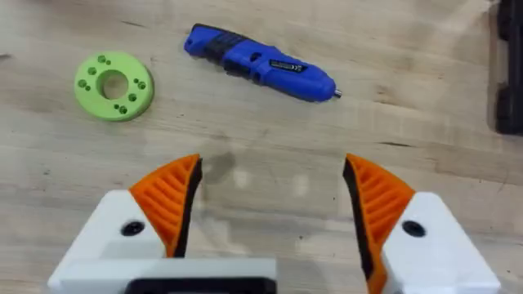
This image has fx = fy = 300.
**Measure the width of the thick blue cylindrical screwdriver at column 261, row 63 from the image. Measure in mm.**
Roughly 50 millimetres

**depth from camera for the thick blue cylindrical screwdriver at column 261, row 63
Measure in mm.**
Roughly 371 millimetres

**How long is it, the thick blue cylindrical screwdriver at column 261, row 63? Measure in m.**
Roughly 0.220 metres

